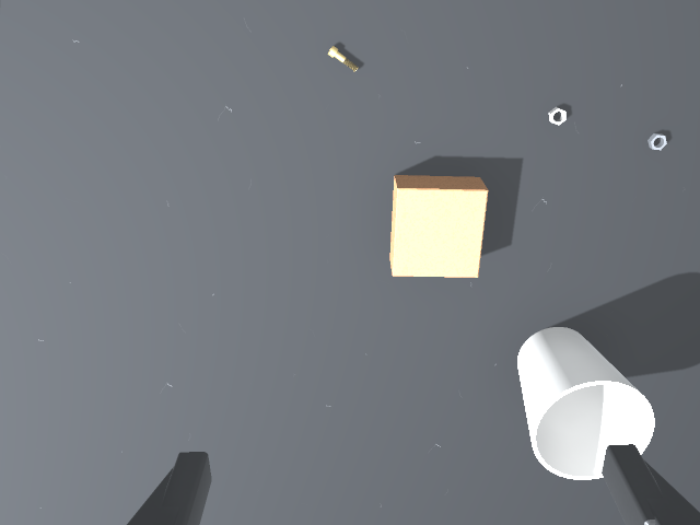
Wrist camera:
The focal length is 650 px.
From the camera's point of view, is the surface at x=417, y=305 or the bolt near x=341, y=58 farther away?
Answer:
The surface at x=417, y=305
From the camera's point of view, is the cup near x=581, y=411 or the surface at x=677, y=47 farther away?
Answer:
The cup near x=581, y=411
How far into the scene is the nut near x=561, y=118, counting from the camera?
Answer:
41.4 cm
What's the camera's distance to the box near x=438, y=225?
Answer:
41.6 cm
Which is nearest the camera out of the surface at x=171, y=203 and the surface at x=310, y=411?
Answer:
The surface at x=171, y=203
Any idea how far the box near x=438, y=225 is from the bolt near x=341, y=58?
Answer:
12.0 cm
Checking: how far is the surface at x=218, y=185 from my camera right now?
Answer:
43.5 cm
